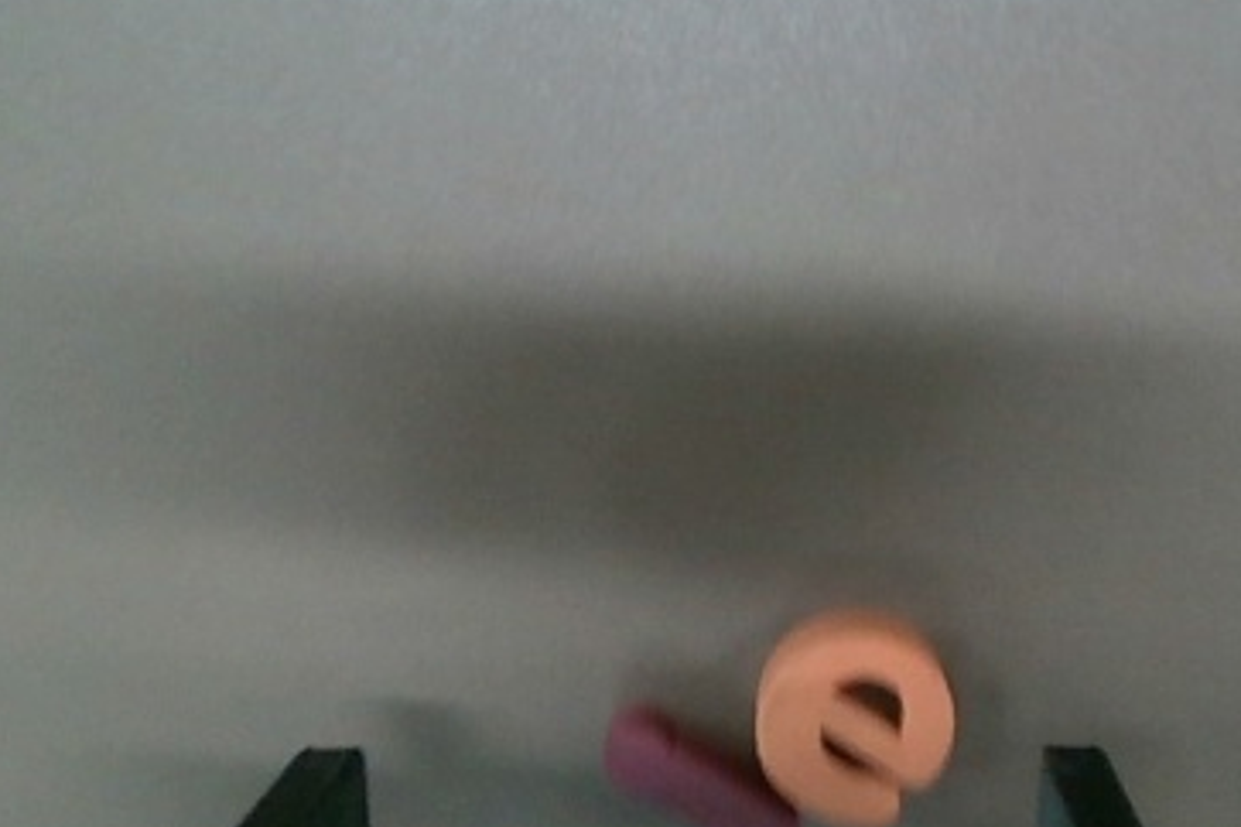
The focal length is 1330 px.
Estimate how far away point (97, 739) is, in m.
0.169
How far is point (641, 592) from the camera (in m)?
0.170
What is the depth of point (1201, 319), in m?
0.169
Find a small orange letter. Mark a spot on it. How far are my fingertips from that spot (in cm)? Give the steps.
Where the fingertips would meet: pixel (703, 792), depth ≈ 16.4 cm
Small orange letter: pixel (839, 756), depth ≈ 17.0 cm
Ahead = object depth - fingertip depth = 17.0 - 16.4 = 0.6 cm
Right of the fingertips ≈ 1.7 cm
Down from the fingertips ≈ -0.2 cm
Distance = √(ahead² + right² + down²) = √(0.6² + 1.7² + (-0.2)²) = 1.8 cm
